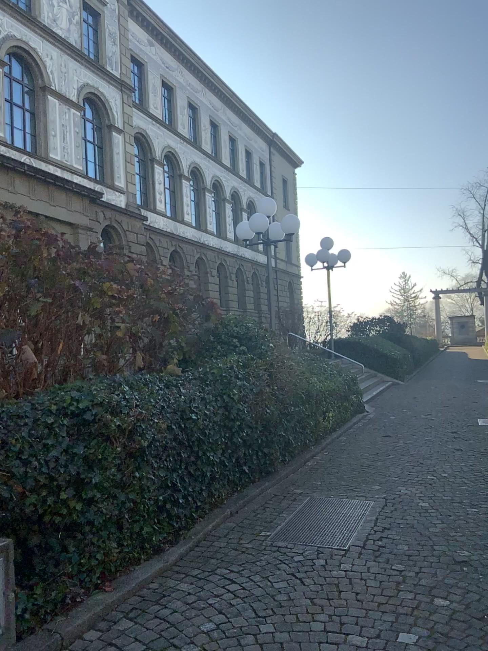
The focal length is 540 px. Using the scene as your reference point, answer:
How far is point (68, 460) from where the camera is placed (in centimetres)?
349

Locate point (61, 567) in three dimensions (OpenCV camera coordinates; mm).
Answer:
(-1127, 1540, 3361)

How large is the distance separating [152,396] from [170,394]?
1.16ft

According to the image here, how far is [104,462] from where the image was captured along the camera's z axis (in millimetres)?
3707

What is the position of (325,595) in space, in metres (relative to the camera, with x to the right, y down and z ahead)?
(0.52, 1.76, 3.44)

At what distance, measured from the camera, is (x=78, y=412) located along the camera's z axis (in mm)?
3764

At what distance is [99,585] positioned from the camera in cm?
350

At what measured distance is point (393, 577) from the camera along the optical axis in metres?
3.66

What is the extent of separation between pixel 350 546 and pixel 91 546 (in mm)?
1941

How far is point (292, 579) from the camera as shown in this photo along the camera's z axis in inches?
144

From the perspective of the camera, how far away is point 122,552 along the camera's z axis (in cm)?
372

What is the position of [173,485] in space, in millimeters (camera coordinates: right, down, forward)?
(-594, 1418, 4602)

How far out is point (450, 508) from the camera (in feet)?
16.1

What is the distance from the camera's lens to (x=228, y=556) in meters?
4.05
